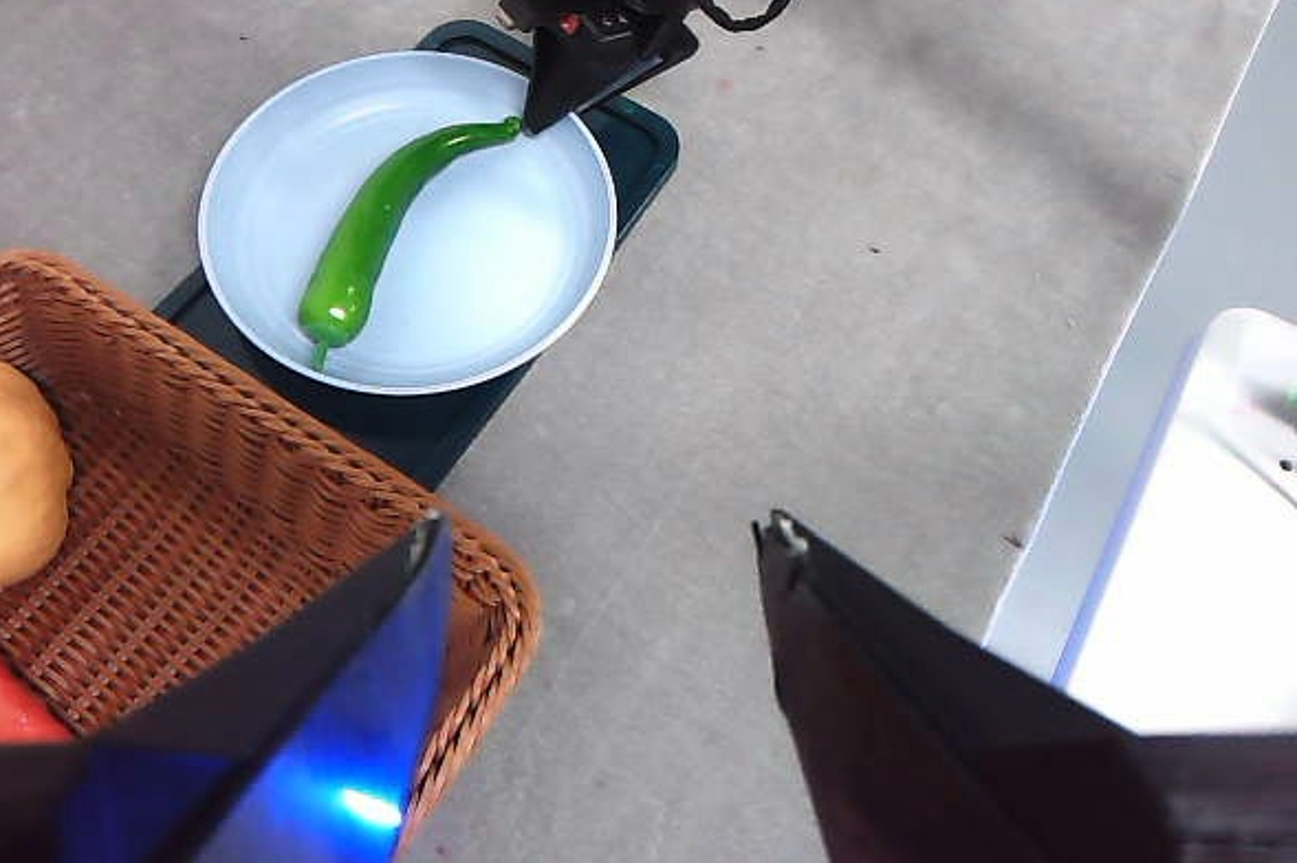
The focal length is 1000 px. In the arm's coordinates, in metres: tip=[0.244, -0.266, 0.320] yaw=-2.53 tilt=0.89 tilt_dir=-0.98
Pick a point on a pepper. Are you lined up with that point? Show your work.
Pepper: pixel (384, 221)
Going straight down, the gripper lands at: (598, 808)
Error right in the picture ≈ -0.104 m
Error up in the picture ≈ 0.259 m
Picture right, in the arm's axes = (cos(yaw), sin(yaw)) = (cos(-2.53), sin(-2.53)) = (-0.819, -0.574)
Picture up, in the arm's axes = (-sin(yaw), cos(yaw)) = (0.574, -0.819)
Move = error right × picture right + error up × picture up = -0.104 × (-0.819, -0.574) + 0.259 × (0.574, -0.819) = (0.234, -0.152) m
Target = tip + move = (0.244, -0.266) + (0.234, -0.152) = (0.478, -0.418) m
Length of the move = √(0.234² + (-0.152)²) = 0.279 m
Lined up (within 0.02 m)? 0.279 ≥ 0.02, so no
